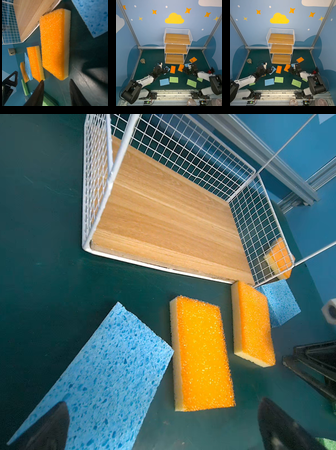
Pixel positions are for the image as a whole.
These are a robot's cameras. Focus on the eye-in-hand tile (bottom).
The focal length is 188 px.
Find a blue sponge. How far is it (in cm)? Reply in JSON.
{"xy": [107, 375], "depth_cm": 15.5}
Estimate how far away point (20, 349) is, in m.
0.141
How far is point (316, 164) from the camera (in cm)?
58.3
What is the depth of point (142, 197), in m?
0.260
